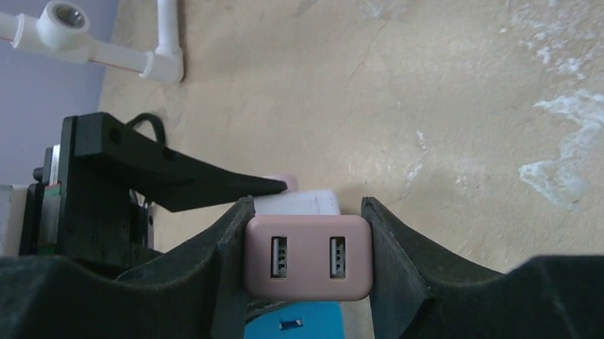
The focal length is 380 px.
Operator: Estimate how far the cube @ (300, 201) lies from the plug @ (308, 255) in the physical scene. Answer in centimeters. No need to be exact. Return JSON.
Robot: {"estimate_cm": 12}
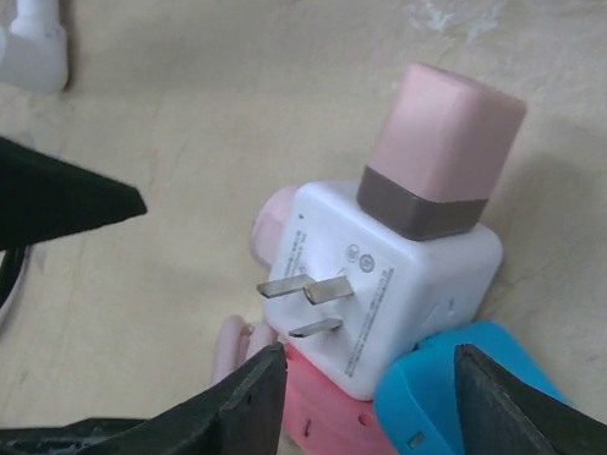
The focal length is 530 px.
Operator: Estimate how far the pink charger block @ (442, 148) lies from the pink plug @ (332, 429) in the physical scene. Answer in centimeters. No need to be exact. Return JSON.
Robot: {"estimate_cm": 9}
